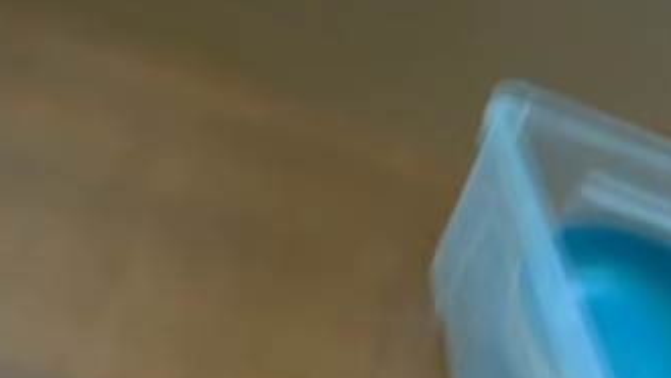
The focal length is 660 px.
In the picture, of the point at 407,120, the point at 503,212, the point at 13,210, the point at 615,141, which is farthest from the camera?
the point at 407,120

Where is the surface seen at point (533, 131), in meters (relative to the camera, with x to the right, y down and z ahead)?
(0.136, -0.039, 0.463)

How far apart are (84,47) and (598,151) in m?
0.44

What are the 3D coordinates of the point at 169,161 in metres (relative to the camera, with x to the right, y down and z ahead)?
(-0.124, -0.020, 0.490)

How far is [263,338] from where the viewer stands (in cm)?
37.6

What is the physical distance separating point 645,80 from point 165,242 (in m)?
0.45

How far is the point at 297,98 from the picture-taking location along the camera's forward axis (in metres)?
0.64

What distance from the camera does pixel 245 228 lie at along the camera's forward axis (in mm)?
457

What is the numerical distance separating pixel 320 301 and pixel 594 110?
354mm

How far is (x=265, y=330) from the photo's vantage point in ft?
1.26

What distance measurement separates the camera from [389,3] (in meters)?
0.58

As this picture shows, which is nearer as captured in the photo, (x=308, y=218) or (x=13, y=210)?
(x=13, y=210)

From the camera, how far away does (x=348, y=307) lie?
0.43 m

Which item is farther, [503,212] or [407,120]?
[407,120]

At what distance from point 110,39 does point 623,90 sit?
0.47 meters

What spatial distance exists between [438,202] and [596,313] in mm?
171

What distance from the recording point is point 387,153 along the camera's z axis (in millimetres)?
630

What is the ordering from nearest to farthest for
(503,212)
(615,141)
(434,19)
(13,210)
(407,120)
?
(503,212) → (13,210) → (615,141) → (434,19) → (407,120)

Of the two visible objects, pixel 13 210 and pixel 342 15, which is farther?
pixel 342 15

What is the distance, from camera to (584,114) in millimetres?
629

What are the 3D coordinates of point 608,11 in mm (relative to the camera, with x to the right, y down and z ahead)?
(232, -151, 578)

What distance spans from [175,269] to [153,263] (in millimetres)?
14

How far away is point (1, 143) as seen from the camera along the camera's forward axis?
0.44m
